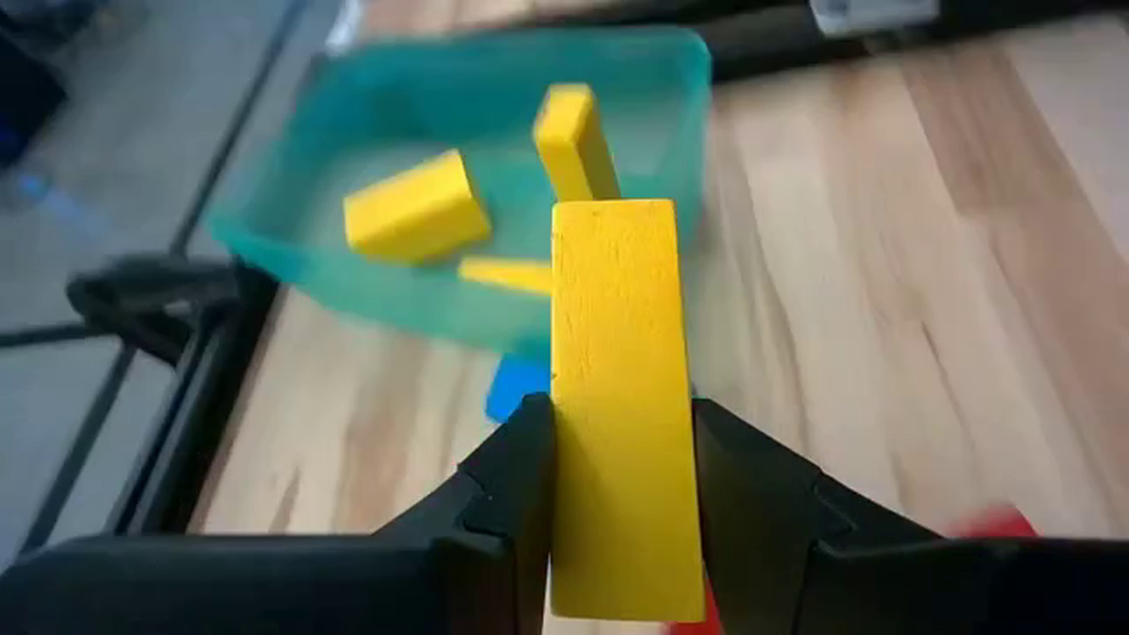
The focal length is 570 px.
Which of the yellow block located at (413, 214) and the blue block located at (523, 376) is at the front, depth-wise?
The blue block

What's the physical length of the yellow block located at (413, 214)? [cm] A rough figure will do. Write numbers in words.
Six centimetres

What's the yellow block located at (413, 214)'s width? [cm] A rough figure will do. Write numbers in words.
Four centimetres

